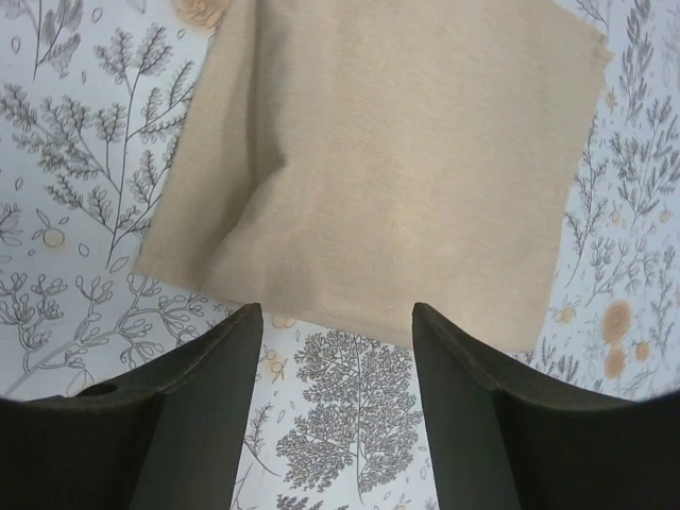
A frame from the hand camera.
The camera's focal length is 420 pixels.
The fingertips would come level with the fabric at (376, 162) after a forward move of 13.1 cm.
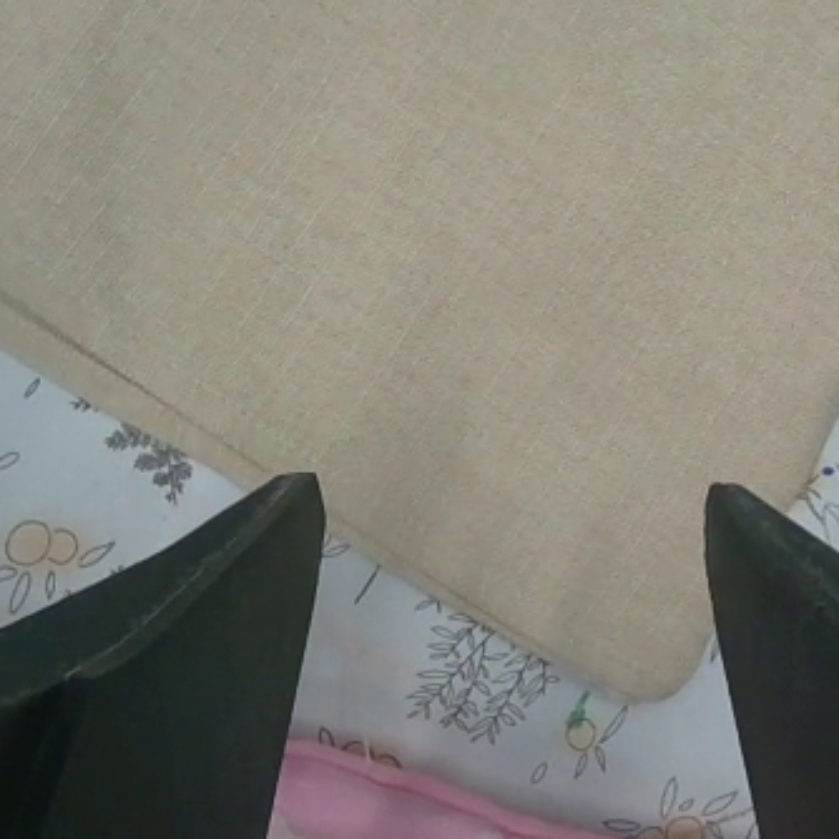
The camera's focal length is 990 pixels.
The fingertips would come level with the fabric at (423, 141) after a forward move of 12.3 cm.
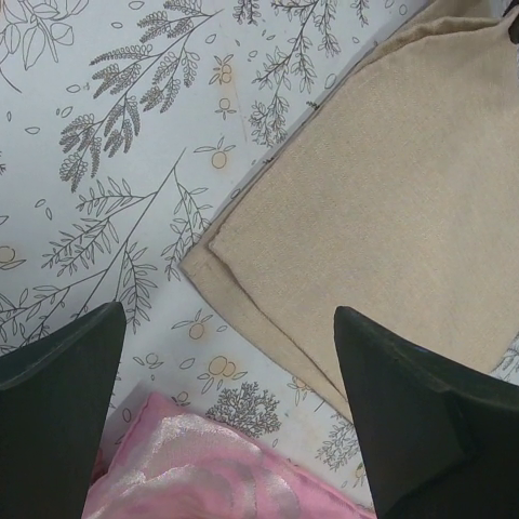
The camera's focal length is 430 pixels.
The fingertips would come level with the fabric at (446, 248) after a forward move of 11.6 cm.
